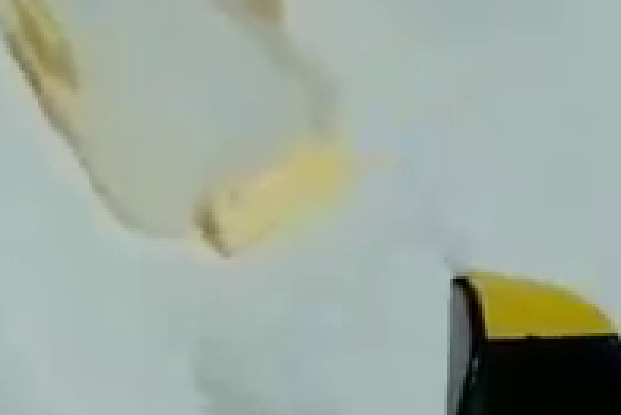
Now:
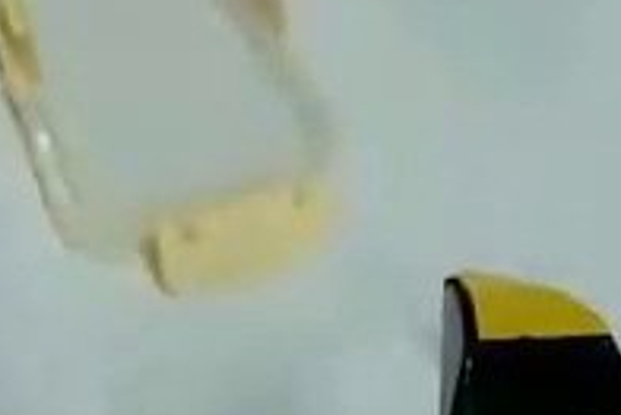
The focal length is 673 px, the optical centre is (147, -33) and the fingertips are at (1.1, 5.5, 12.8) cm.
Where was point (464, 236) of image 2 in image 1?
[471, 179]
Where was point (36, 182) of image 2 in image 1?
[86, 175]
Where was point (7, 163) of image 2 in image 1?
[57, 162]
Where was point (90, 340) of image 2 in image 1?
[163, 307]
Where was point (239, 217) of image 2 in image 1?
[274, 184]
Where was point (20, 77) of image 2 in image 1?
[59, 86]
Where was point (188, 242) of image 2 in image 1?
[235, 209]
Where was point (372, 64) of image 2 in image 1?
[363, 40]
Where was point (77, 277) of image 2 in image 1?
[138, 252]
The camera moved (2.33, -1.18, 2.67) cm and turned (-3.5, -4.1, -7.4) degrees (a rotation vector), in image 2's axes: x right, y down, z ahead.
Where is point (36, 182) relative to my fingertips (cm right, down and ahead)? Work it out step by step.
In image 1: (86, 175)
Lens distortion: small
Corrected for the turn = (86, 175) rotated by (3.5, 4.1, 7.4) degrees = (112, 124)
Shift in x = 112 - 36 = 76 px
Pixels from centre = 112 - 147 = -35 px
Depth = (focal length * move right - pixels from centre * move ahead) / shift = (673 * 2.33 - (-35) * 2.67) / 76 = (1568.09 - (-93.45)) / 76 = 1661.54 / 76 = 21.9 cm
Right of the camera: about -3.8 cm
Down from the camera: about 7.3 cm
From the fingertips = (right, down, depth) - fingertips = (-3.8, 7.3, 21.9) - (1.1, 5.5, 12.8) = (-4.9, 1.8, 9.1) cm
Between the fingers? no
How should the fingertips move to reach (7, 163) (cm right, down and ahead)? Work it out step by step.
In image 1: (57, 162)
Lens distortion: small
Corrected for the turn = (57, 162) rotated by (3.5, 4.1, 7.4) degrees = (85, 107)
Shift in x = 85 - 7 = 78 px
Pixels from centre = 85 - 147 = -62 px
Depth = (focal length * move right - pixels from centre * move ahead) / shift = (673 * 2.33 - (-62) * 2.67) / 78 = (1568.09 - (-165.54)) / 78 = 1733.63 / 78 = 22.2 cm
Right of the camera: about -4.8 cm
Down from the camera: about 6.8 cm
From the fingertips = (right, down, depth) - fingertips = (-4.8, 6.8, 22.2) - (1.1, 5.5, 12.8) = (-5.9, 1.3, 9.4) cm
Between the fingers? no
